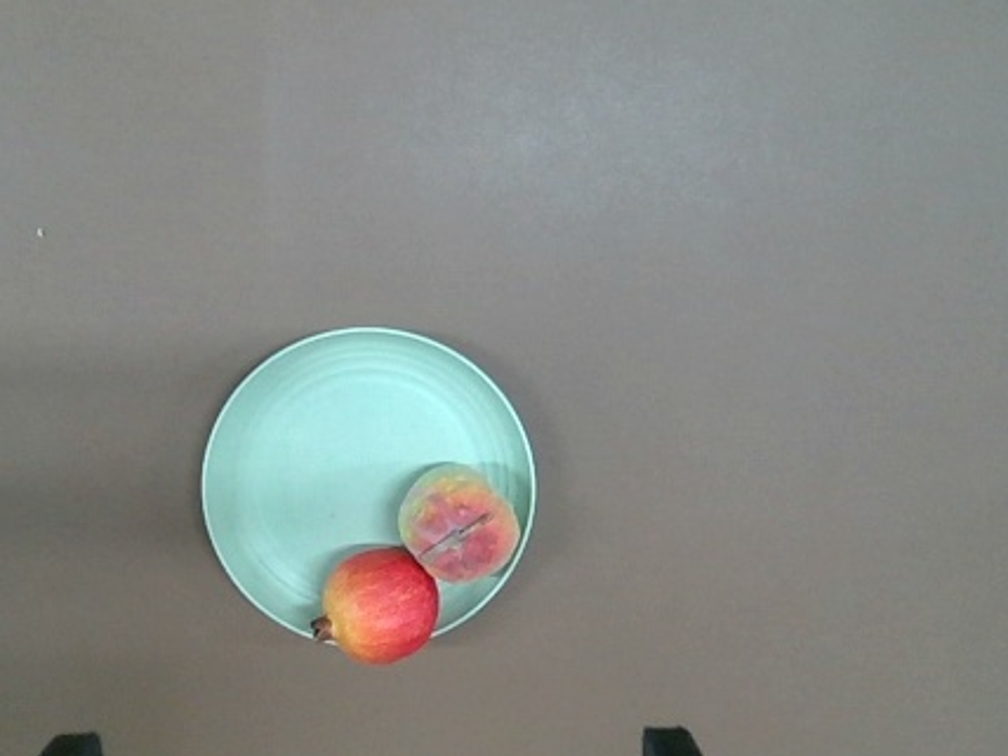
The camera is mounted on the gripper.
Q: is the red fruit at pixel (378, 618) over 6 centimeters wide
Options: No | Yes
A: Yes
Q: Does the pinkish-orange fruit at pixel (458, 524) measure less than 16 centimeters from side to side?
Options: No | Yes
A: Yes
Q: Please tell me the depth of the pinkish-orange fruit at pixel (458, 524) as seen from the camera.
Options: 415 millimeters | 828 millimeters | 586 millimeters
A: 586 millimeters
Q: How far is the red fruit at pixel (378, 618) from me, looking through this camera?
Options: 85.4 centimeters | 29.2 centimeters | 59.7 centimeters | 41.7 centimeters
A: 59.7 centimeters
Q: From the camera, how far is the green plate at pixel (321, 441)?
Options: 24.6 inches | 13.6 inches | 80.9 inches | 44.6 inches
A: 24.6 inches
